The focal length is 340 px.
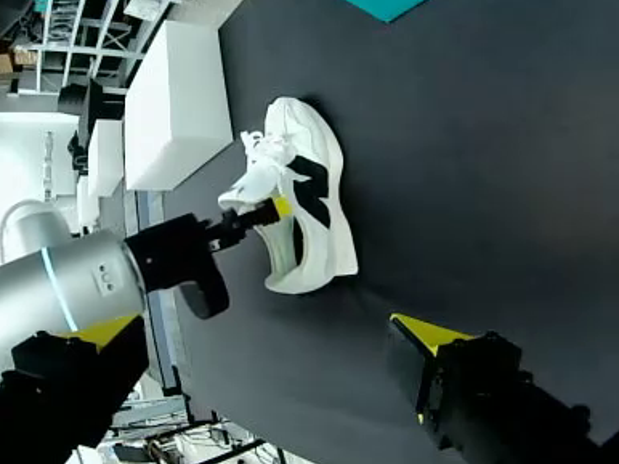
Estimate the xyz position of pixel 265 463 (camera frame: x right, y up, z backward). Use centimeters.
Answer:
(-26.4, -173.8, -207.4)

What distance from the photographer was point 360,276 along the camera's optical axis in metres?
0.461

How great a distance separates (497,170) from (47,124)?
5.243 m

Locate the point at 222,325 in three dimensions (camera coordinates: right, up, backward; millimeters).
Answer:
(-203, -226, -766)

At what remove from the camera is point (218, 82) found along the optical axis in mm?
665

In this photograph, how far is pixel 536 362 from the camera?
28.5cm

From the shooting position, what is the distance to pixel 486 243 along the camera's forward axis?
1.079 ft

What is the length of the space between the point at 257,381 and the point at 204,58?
0.719 m

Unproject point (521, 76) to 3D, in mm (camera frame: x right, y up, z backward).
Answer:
(228, 151, -272)

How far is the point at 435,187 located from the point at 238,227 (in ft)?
0.762

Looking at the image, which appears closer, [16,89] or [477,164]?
[477,164]

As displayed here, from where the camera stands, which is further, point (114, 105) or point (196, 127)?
point (114, 105)

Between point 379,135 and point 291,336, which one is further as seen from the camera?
point 291,336

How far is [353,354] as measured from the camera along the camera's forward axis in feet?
1.562

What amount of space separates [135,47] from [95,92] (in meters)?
1.011

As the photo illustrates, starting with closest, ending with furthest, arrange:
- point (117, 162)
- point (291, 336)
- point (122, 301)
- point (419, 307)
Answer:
point (122, 301) < point (419, 307) < point (291, 336) < point (117, 162)

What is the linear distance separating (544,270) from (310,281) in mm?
280

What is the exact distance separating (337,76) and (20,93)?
5262mm

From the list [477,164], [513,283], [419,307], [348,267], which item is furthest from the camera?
[348,267]

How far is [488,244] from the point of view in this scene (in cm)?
32.8

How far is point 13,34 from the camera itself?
209.7 cm

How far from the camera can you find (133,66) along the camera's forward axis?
3.625 meters

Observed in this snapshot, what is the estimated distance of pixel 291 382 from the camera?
23.16 inches
